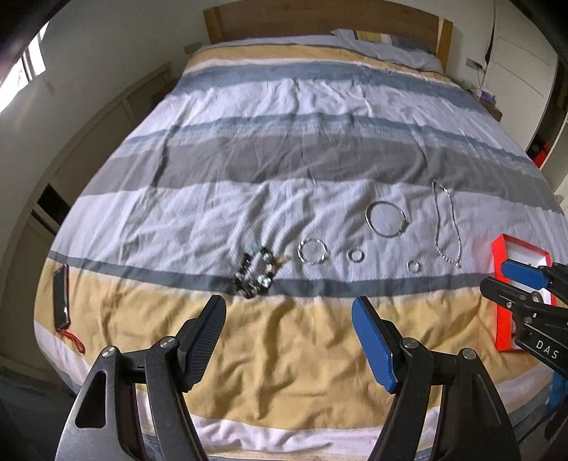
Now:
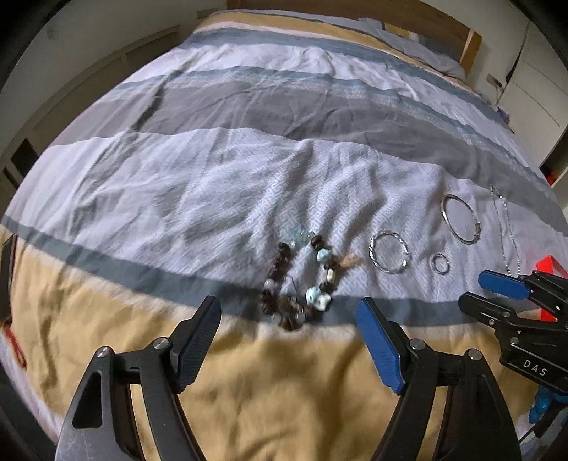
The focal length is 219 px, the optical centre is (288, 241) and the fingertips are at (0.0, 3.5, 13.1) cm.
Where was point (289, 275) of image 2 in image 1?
[248, 270]
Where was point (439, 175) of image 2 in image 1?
[366, 188]
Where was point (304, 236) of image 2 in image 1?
[257, 247]
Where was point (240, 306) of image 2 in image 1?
[223, 287]
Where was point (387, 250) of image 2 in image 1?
[310, 250]
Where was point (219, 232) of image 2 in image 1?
[213, 250]
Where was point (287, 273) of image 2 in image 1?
[247, 268]
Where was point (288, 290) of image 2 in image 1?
[248, 277]
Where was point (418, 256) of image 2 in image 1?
[335, 252]
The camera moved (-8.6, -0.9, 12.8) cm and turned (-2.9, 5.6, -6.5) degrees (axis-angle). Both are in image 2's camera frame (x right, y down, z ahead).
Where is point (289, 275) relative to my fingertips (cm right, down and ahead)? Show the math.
Match in image 1: (248, 270)
Lens distortion: small
Without the rotation = (248, 270) rotated by (2.9, -5.6, 6.5) degrees = (223, 253)
Shift in x = 223 - 289 = -66 px
Pixels from centre = 223 - 288 = -65 px
Depth = (focal length * move right - pixels from centre * move ahead) / shift = (219 * (-8.6) - (-65) * 12.8) / (-66) = (-1883.4 - (-832)) / (-66) = -1051.4 / (-66) = 15.9 cm
Right of the camera = (x - centre x) * depth / focal length = (289 - 288) * 15.9 / 219 = 0.1 cm
Down from the camera = (y - centre y) * depth / focal length = (275 - 241) * 15.9 / 219 = 2.5 cm
Offset = (right, down, depth) - fingertips = (0.1, 2.5, 15.9) - (0.0, 3.5, 13.1) = (0.1, -1.0, 2.8) cm
Between the fingers? no
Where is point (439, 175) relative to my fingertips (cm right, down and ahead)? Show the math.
Match in image 1: (366, 188)
Lens distortion: too large to triangulate
Estimated depth: about 22.9 cm
Right of the camera: about 19.8 cm
Down from the camera: about -8.7 cm
Offset = (right, down, depth) - fingertips = (19.8, -8.7, 22.9) - (0.0, 3.5, 13.1) = (19.8, -12.2, 9.8) cm
Between the fingers? no
